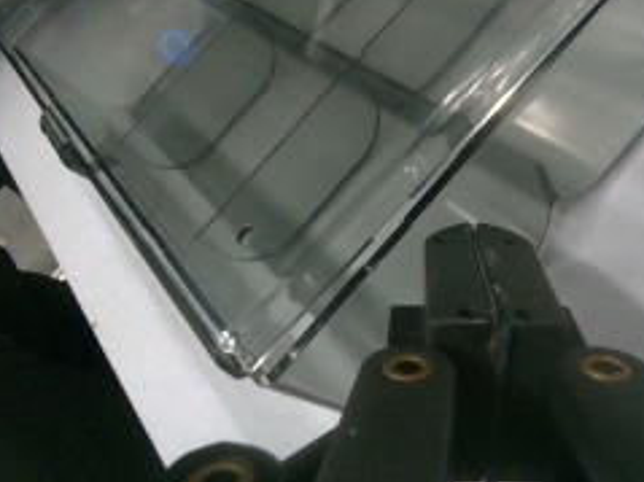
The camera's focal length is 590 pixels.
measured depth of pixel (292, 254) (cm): 16.5
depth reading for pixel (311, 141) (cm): 18.2
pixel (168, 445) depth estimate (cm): 16.2
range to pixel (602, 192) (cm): 12.4
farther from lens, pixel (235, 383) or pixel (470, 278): pixel (235, 383)
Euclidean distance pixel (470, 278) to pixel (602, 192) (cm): 5.8
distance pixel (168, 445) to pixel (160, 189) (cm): 8.4
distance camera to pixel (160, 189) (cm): 20.5
